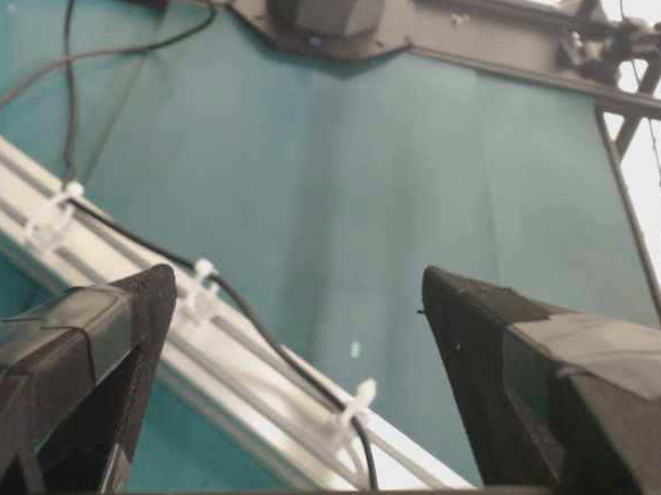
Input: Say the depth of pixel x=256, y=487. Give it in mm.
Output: 413 mm, roughly.
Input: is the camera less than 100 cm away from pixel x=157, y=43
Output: Yep
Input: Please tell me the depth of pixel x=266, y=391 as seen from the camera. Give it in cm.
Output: Pixel x=266, y=391 sits about 42.8 cm away.
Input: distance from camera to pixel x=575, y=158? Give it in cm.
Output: Approximately 71.5 cm.
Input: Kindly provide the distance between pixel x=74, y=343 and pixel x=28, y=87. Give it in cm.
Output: ~58.4 cm
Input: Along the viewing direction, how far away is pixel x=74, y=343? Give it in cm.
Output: About 10.2 cm.
